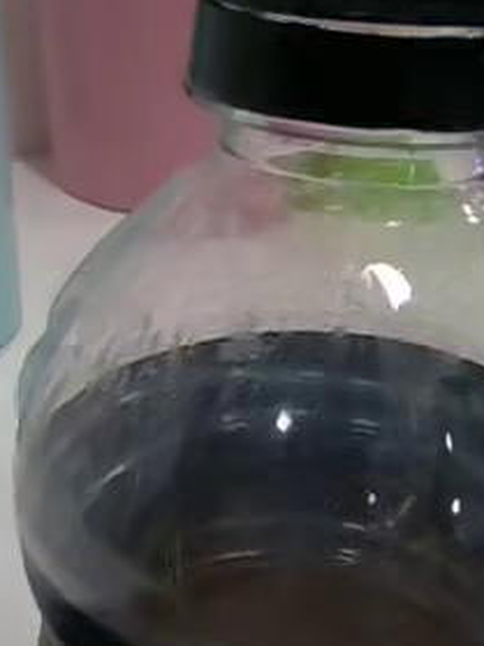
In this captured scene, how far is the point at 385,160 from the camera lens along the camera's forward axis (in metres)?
0.076

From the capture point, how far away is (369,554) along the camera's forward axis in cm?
7.6

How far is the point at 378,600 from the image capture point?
0.075 m

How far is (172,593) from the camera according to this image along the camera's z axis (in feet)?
0.258

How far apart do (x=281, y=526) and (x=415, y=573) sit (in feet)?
0.040

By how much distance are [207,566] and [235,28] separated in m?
0.045

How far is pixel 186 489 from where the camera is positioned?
79 millimetres

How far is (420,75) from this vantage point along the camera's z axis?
0.071 metres

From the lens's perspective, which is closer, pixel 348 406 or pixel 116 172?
pixel 348 406

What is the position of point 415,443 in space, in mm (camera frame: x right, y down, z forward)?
(15, 10, 77)

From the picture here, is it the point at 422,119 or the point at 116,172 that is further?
the point at 116,172

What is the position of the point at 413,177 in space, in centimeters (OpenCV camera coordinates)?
(1.4, -1.2, 7.7)

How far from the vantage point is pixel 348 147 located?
7.5 centimetres

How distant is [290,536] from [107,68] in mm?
448

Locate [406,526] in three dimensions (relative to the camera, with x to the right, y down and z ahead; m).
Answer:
(0.014, 0.017, 0.076)

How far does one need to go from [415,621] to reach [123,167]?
46.1 cm

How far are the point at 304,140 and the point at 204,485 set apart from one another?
0.030 meters

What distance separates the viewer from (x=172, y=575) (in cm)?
7.9

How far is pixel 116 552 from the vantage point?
0.081m

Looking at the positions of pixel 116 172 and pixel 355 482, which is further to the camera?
pixel 116 172

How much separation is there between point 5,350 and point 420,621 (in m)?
0.325
